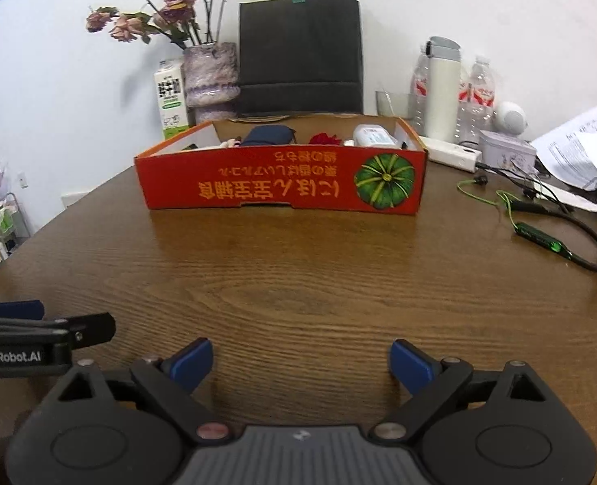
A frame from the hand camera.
Prompt: The point at x=201, y=267 closer than 10 centimeters to the lens? Write 1 for yes and 0 for no.
Response: 0

Prompt: Which one's further back, the shallow orange-red cardboard box near x=278, y=180 or the point at x=306, y=252?
Response: the shallow orange-red cardboard box near x=278, y=180

